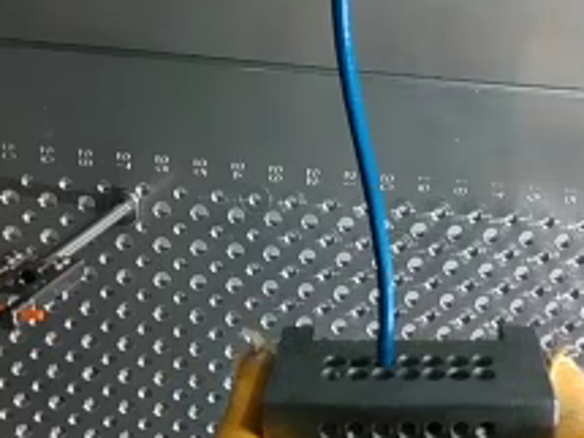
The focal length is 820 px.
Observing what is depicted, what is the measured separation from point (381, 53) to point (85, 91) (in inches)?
6.06

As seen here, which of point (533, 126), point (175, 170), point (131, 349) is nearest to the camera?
point (533, 126)

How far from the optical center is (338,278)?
45.5 centimetres

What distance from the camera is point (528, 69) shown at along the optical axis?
41.5 centimetres

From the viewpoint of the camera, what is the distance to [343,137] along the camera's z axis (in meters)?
0.435

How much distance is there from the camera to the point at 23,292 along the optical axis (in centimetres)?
31.8

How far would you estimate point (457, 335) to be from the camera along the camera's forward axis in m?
0.457

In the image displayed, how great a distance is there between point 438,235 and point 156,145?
6.21 inches

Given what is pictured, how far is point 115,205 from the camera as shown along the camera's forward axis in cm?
44.2

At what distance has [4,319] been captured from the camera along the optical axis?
0.302 metres

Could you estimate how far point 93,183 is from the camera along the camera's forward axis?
1.498 ft

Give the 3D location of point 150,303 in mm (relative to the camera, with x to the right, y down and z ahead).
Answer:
(-79, 48, 470)

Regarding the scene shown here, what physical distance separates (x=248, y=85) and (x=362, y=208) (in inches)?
3.42

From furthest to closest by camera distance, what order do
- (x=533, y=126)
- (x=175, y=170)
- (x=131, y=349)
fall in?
(x=131, y=349)
(x=175, y=170)
(x=533, y=126)

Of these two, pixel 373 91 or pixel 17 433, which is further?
pixel 17 433

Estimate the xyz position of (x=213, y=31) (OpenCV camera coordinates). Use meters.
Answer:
(-0.039, -0.094, 0.429)

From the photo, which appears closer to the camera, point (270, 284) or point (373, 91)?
point (373, 91)

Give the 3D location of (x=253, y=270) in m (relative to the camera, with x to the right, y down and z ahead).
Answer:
(-0.021, 0.029, 0.462)

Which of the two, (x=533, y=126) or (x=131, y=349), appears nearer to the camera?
(x=533, y=126)

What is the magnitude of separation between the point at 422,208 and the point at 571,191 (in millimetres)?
81

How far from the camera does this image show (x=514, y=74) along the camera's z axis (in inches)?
16.39

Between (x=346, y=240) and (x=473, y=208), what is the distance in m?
0.072

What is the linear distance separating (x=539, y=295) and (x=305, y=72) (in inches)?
6.96
